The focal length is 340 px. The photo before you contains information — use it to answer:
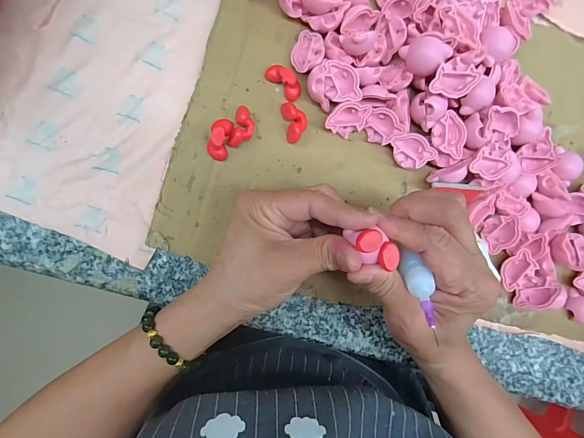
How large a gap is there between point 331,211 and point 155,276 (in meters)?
0.152

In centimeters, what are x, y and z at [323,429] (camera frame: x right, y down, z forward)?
(1.8, 12.1, 19.5)

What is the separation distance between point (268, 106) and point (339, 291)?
0.541 ft

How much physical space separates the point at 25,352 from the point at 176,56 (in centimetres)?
137.7

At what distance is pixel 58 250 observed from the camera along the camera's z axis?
253 mm

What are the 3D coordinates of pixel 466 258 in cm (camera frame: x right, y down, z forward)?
(10.3, 2.3, 20.1)

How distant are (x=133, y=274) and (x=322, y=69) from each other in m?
0.217

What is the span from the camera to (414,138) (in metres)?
0.282

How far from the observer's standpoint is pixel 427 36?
0.835 feet

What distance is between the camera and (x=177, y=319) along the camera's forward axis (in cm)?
22.6

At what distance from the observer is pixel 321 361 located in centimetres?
30.8

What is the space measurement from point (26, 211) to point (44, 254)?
34 millimetres

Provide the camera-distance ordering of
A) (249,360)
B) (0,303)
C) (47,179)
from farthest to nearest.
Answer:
(0,303) > (249,360) > (47,179)

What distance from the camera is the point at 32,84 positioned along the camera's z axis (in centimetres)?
25.2

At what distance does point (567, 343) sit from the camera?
1.075 ft

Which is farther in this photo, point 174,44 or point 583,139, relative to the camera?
point 583,139

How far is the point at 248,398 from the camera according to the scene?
0.658ft

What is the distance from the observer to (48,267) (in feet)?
0.827

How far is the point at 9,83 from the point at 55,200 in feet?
0.301

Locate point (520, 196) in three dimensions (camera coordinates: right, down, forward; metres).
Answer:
(0.203, -0.020, 0.302)

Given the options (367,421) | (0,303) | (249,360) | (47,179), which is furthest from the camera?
(0,303)

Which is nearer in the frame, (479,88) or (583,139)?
(479,88)
